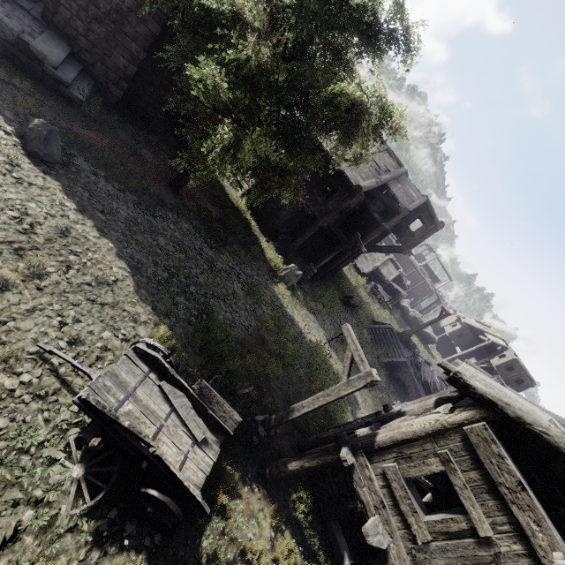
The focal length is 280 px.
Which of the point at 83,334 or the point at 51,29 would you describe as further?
the point at 51,29

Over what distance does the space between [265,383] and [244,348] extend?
4.97 feet

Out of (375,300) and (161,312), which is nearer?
(161,312)

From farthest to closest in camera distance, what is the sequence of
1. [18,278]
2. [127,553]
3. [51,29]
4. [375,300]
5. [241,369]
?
[375,300] > [51,29] > [241,369] > [18,278] > [127,553]

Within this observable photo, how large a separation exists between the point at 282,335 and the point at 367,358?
11.5 metres

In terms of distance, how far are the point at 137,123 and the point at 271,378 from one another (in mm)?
14467

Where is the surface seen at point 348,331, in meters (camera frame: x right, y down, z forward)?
(1.65, 1.23, 7.08)

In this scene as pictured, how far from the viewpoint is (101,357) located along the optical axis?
6.26m

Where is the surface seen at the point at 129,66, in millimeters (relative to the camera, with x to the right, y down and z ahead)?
(-6904, -9730, 12734)

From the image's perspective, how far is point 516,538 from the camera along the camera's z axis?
4828 mm

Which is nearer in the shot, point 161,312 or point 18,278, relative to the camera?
point 18,278

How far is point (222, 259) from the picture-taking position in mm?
13219

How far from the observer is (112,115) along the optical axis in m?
12.6

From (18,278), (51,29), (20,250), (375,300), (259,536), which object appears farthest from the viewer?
(375,300)

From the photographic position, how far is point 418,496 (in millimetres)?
6102

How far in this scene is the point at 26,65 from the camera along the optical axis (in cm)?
1035

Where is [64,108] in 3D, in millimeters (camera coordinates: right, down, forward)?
(-8381, -6688, 10836)

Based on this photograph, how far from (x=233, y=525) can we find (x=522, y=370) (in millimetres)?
47613

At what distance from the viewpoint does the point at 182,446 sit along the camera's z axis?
5762mm

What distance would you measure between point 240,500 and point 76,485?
390 centimetres

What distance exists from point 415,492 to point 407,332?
21.4 m

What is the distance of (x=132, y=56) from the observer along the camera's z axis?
12539mm

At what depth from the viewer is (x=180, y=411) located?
19.7ft
